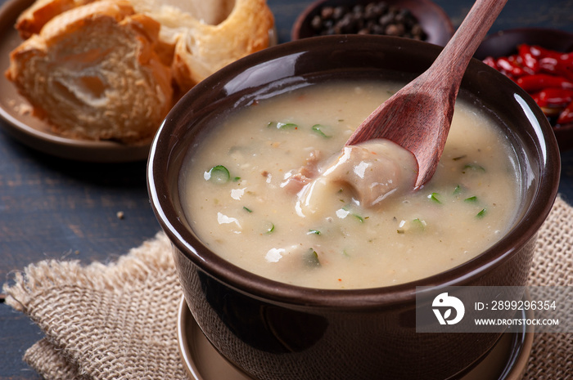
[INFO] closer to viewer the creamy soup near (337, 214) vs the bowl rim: bowl rim
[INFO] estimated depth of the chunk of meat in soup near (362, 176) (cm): 38.0
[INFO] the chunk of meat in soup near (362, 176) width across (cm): 2.4
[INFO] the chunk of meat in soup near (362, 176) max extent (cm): 4.5
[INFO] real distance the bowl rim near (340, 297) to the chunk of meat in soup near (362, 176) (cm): 6.7
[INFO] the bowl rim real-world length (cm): 12.8
